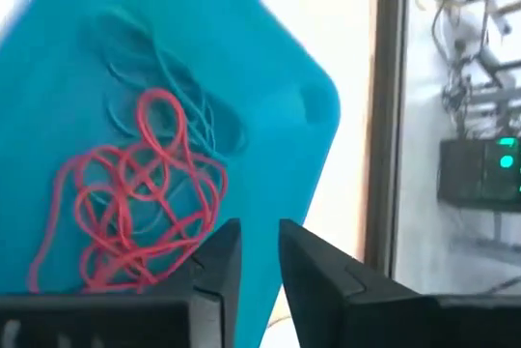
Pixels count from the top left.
<question>To get my fingers lined up with the teal bin @ [24, 121], which way and how far do I move sideways in cm?</question>
<answer>Left by 9.7 centimeters</answer>
<question>How far forward until the jaws are level with the teal bin @ [24, 121] in cm?</question>
<answer>3.5 centimeters</answer>
